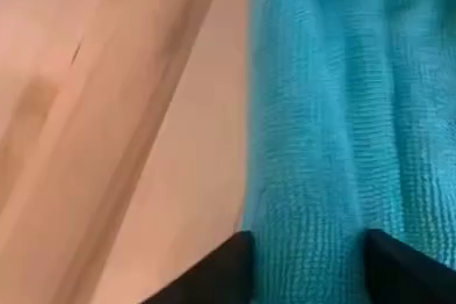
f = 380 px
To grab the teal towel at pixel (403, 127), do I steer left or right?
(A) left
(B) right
(B) right
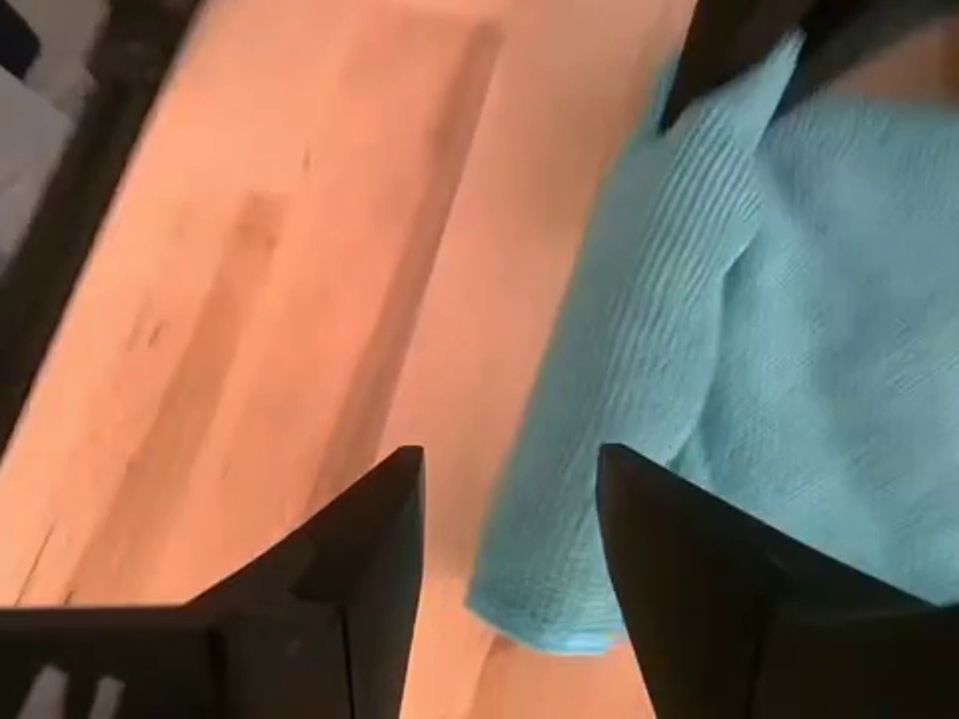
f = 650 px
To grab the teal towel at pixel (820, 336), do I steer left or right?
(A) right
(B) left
(A) right
